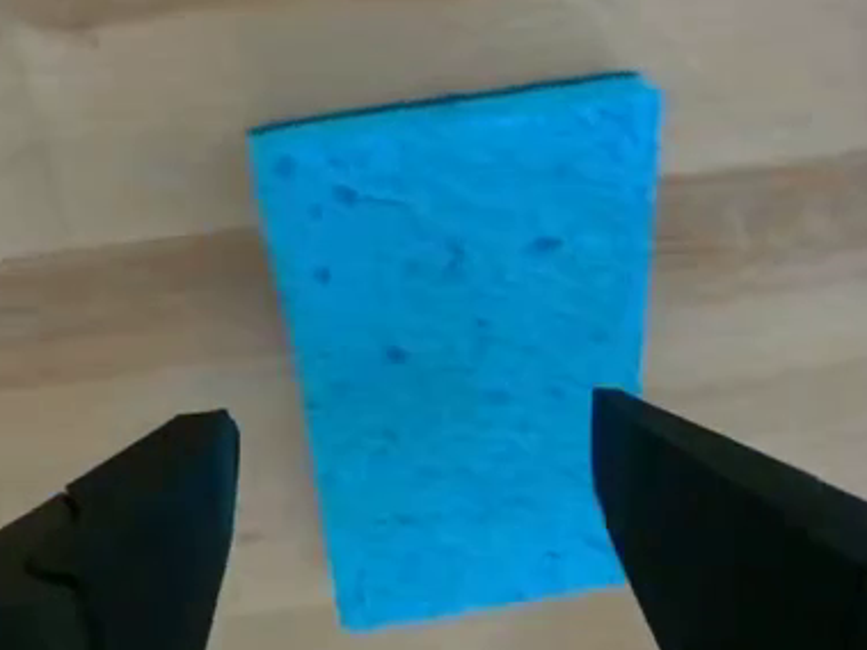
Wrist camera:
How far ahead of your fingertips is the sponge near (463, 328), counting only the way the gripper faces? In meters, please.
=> 0.018 m
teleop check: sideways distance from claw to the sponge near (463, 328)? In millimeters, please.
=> Right: 11 mm
